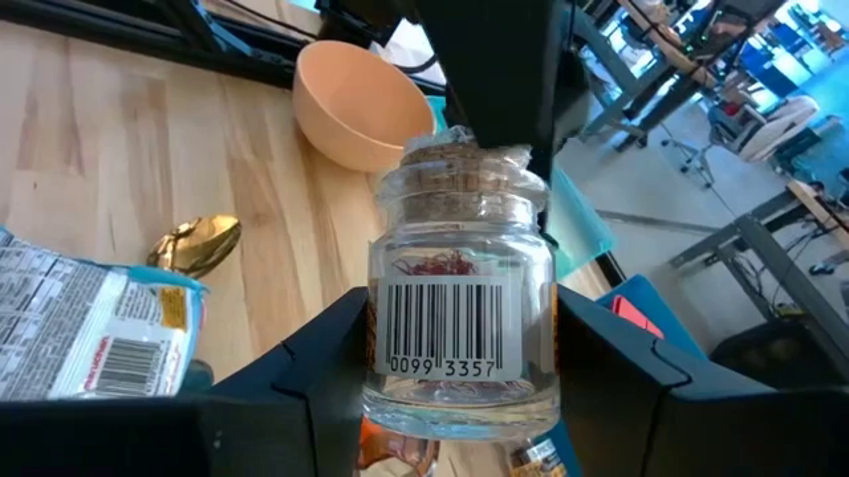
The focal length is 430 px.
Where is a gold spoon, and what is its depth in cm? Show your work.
Pixel: (193, 245)
Opposite edges: (178, 225), (214, 267)
Size in the image = sqrt((214 - 178)**2 + (267 - 225)**2) = 55 px
Real size ~ 4.0 cm
Depth = focal length * real size / size in the image = 430 * 4.0 / 55 = 31.3 cm
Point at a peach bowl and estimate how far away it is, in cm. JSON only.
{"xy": [365, 102], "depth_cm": 48.6}
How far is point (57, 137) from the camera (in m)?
0.31
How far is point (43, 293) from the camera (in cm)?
20.4
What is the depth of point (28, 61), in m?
0.33
